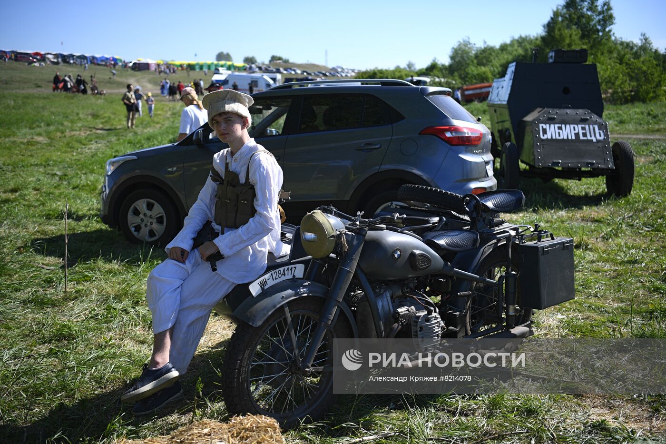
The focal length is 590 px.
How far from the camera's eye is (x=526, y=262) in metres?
3.73

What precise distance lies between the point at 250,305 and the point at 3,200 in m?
8.12

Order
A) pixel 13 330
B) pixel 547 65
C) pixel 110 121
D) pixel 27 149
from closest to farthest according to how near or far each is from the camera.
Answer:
1. pixel 13 330
2. pixel 547 65
3. pixel 27 149
4. pixel 110 121

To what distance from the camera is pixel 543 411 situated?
335 cm

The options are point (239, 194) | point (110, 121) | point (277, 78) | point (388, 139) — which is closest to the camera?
point (239, 194)

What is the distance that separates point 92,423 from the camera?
3268mm

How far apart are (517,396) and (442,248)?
3.23ft

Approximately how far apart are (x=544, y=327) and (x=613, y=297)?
104 cm

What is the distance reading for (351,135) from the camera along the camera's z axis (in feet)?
21.4

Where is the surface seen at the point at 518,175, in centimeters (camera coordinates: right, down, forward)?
(313, -79, 991)

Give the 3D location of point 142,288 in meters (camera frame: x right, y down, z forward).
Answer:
(-1.78, 0.62, 5.50)

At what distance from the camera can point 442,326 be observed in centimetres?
351

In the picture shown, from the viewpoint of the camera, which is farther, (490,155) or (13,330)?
(490,155)

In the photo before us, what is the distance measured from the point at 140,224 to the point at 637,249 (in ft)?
18.9

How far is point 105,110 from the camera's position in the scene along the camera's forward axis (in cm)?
3044

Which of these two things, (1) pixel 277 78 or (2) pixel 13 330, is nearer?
(2) pixel 13 330

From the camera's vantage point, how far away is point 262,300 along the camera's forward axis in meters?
3.04

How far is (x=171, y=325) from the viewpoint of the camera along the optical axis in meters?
3.22

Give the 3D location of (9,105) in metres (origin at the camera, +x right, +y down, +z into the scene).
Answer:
(-16.03, -5.76, 29.17)

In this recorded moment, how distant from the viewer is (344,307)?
10.6ft

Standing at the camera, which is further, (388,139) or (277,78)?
(277,78)

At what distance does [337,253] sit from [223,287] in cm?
69

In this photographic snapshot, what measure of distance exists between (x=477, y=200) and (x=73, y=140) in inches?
719
